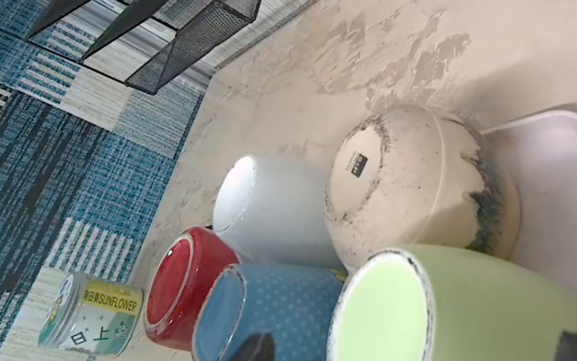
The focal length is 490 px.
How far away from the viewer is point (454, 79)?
36.3 cm

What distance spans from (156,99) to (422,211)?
2.734ft

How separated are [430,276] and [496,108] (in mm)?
182

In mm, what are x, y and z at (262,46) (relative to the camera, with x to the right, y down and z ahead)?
(-39, -202, 796)

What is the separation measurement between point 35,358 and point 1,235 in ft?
0.57

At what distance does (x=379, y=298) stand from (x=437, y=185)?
0.217ft

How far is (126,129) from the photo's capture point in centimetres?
95.9

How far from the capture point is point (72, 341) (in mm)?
722

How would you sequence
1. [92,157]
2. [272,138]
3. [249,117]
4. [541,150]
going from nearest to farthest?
[541,150] → [272,138] → [249,117] → [92,157]

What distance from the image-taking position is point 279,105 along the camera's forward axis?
64.4 centimetres

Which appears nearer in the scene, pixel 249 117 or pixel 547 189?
pixel 547 189

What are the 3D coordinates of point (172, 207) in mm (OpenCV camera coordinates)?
(-166, 31, 832)

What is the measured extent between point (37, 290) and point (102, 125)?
248 mm

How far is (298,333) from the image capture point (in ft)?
0.94

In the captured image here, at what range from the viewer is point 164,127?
0.99 m

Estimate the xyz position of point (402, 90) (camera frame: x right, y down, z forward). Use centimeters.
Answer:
(10.1, -7.4, 41.9)

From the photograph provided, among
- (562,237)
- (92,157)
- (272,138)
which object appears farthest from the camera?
(92,157)

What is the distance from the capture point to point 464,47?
0.37 meters

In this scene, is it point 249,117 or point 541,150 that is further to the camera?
point 249,117

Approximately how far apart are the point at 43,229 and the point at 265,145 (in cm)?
43.4

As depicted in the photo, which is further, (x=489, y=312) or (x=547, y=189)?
(x=547, y=189)

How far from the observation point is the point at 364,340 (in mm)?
194

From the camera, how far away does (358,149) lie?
27.0cm
